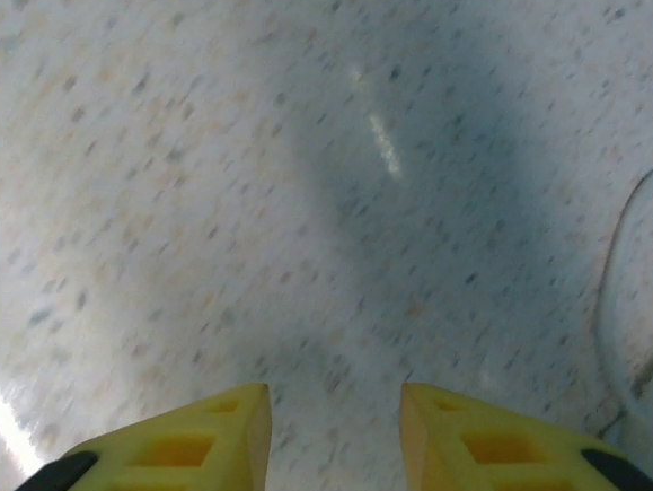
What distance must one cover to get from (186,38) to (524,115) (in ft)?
0.39

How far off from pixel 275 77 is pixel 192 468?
107 millimetres

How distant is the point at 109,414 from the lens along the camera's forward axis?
11.8cm

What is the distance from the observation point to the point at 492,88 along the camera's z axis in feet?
0.51

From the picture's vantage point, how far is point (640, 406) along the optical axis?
0.563 ft

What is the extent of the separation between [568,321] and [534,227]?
3.9 centimetres

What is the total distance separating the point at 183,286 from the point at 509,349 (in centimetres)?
11.3

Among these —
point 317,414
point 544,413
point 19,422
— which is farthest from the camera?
point 544,413

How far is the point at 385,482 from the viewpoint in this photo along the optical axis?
142mm

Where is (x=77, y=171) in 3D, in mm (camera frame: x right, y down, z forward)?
(-65, -19, 115)

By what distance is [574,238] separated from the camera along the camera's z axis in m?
0.17

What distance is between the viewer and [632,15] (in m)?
0.17

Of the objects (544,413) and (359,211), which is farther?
(544,413)

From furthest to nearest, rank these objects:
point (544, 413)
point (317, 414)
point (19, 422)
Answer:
point (544, 413), point (317, 414), point (19, 422)

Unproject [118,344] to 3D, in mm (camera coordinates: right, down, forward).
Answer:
(-56, 27, 118)

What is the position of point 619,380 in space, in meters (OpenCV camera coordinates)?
(0.116, 0.054, 0.173)

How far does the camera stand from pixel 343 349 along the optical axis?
13.8 cm

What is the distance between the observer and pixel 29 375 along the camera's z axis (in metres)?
0.11

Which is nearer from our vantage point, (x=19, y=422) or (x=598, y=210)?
(x=19, y=422)

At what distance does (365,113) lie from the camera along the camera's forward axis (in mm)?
140

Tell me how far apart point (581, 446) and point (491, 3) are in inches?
5.81

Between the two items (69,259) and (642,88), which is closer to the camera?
(69,259)
